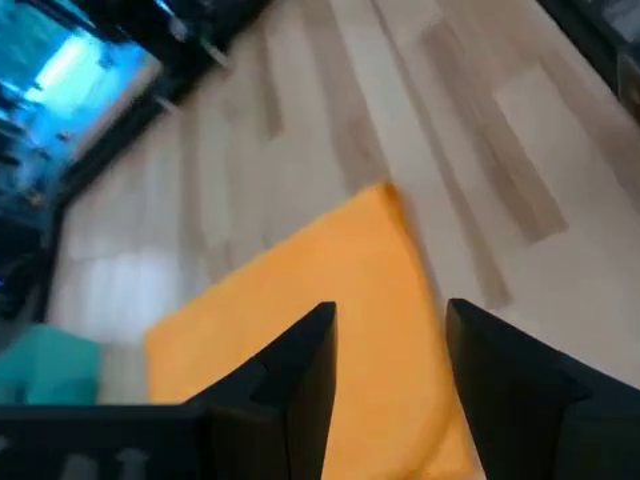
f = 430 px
Q1. Of the towel seen at [372, 294] and the surface at [243, 370], which sits deeper in the scene?
A: the towel seen at [372, 294]
B: the surface at [243, 370]
A1. A

